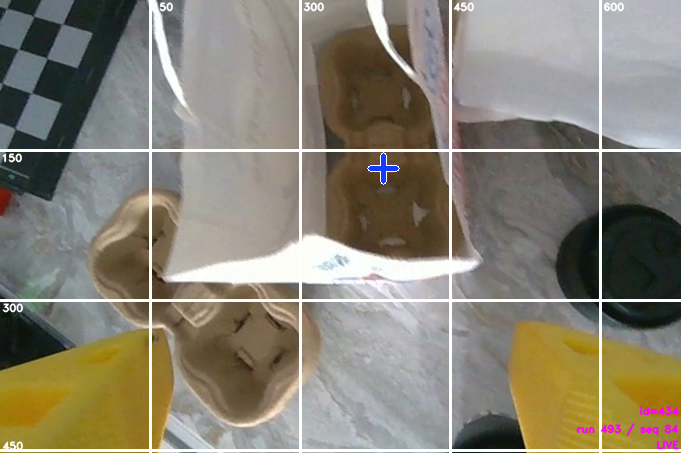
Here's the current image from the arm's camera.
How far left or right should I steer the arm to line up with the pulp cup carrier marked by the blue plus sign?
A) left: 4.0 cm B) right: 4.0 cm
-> B
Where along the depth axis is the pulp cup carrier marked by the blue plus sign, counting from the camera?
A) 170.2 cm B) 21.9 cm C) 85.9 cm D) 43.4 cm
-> D
